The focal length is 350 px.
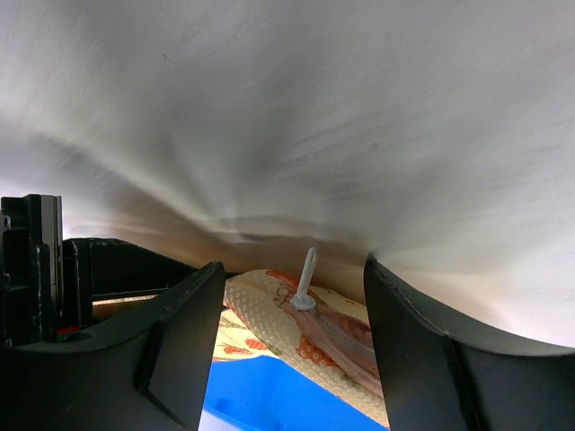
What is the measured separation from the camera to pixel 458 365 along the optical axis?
62 mm

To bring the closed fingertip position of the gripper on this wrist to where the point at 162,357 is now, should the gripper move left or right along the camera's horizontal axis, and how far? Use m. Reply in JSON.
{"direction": "left", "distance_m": 0.030}

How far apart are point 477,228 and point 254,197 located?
67 millimetres

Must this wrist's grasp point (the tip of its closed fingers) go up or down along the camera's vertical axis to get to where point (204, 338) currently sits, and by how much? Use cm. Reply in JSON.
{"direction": "down", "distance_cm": 2.1}

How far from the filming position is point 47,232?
120 mm

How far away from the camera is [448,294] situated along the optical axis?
0.146 metres

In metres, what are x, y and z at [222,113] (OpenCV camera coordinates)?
(-0.016, -0.024, 0.081)

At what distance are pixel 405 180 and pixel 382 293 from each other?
4.8 cm

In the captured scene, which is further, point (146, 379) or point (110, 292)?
point (110, 292)

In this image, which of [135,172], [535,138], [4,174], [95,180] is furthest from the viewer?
[4,174]

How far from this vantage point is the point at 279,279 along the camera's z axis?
0.499 feet

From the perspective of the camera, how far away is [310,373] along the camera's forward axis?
13.7cm

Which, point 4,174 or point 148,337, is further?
point 4,174

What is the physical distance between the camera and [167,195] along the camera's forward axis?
14.1 centimetres

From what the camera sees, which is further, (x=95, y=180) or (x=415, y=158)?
(x=95, y=180)

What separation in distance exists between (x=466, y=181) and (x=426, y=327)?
0.033m

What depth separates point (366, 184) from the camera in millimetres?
90

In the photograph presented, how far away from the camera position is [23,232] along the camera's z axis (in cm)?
11.6

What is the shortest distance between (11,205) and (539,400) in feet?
0.480

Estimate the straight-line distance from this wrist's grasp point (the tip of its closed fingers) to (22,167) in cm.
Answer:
13.9

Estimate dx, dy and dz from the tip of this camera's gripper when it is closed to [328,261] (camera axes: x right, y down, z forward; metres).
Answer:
(0.015, 0.001, 0.004)

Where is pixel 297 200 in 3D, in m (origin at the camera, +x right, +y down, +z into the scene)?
(0.002, -0.005, 0.110)

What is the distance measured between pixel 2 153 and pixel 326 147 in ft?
0.515

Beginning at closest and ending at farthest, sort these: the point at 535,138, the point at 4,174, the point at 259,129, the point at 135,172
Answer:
the point at 535,138, the point at 259,129, the point at 135,172, the point at 4,174

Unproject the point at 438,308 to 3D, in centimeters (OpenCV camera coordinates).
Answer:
(3.6, 2.3, 8.6)

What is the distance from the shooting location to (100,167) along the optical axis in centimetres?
13.5

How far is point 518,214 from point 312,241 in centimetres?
7.3
